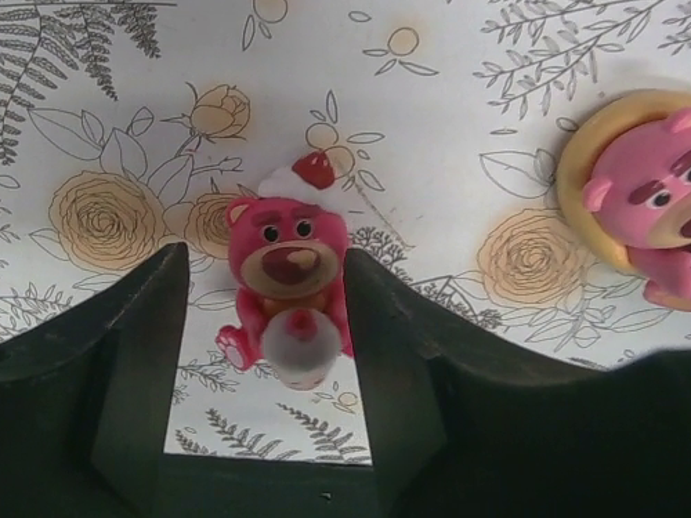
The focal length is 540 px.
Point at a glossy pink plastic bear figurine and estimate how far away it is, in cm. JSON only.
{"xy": [654, 191], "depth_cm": 13.4}
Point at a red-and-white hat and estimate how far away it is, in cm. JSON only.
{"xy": [306, 181], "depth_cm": 16.5}
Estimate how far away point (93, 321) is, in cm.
9.1
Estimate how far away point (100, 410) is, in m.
0.075
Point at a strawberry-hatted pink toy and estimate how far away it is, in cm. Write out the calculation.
Location: (288, 243)
Endpoints: (278, 170), (285, 383)
Span in pixels = sqrt((285 - 278)^2 + (383 - 170)^2) = 213 px
Actual span ≈ 6.3 cm
Distance from the camera = focal length * actual span / span in pixels = 540 * 6.3 / 213 = 16.0 cm
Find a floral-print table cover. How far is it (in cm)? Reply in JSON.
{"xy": [89, 46], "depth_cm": 16.0}
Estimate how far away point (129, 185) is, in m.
0.179
